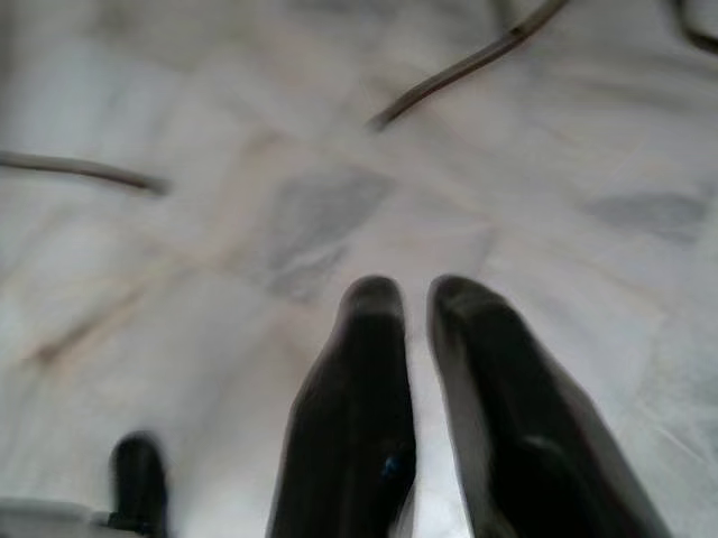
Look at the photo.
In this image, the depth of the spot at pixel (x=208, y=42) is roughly 85.7 cm.
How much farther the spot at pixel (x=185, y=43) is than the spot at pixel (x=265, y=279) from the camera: 13.8 cm.
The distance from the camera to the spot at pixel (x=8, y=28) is 87.7 cm.
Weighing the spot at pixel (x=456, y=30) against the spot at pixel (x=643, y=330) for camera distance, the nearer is the spot at pixel (x=643, y=330).
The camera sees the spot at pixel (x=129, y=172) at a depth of 80.6 cm.
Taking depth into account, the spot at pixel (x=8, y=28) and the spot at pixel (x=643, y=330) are 125.7 cm apart.
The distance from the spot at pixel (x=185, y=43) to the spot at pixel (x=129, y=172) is 27.4 cm.
